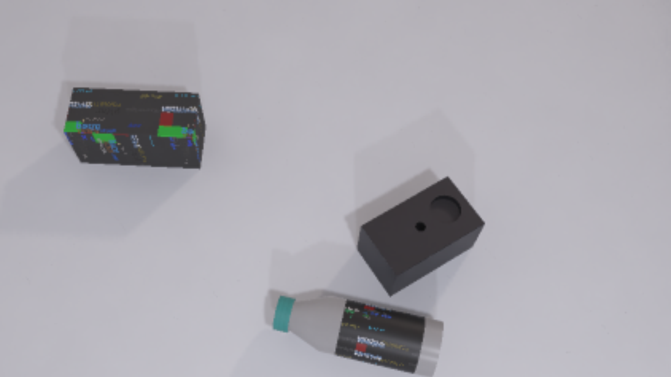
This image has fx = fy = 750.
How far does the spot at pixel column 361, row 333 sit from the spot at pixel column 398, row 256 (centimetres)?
7.2
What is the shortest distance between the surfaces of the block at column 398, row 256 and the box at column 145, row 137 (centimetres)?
17.1
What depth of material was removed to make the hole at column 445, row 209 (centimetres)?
0.7
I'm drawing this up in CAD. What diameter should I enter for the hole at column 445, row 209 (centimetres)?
2.7
